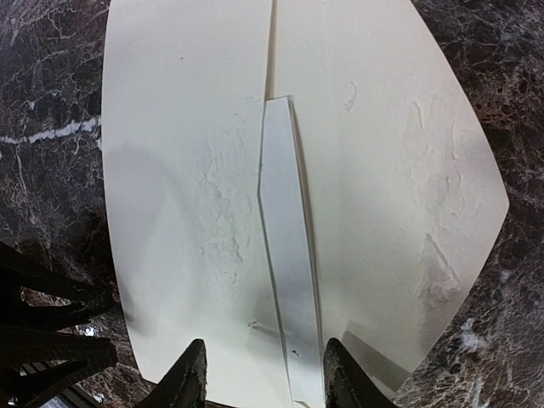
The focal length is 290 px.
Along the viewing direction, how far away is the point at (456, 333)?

9.2 cm

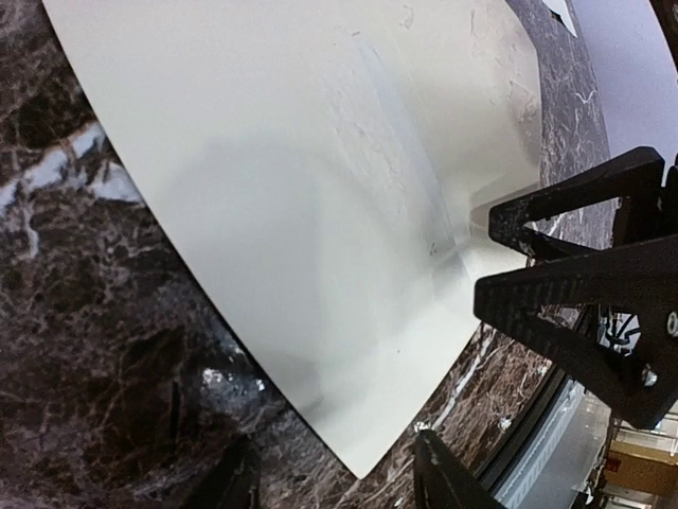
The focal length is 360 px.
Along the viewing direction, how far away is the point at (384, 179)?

12.5 cm

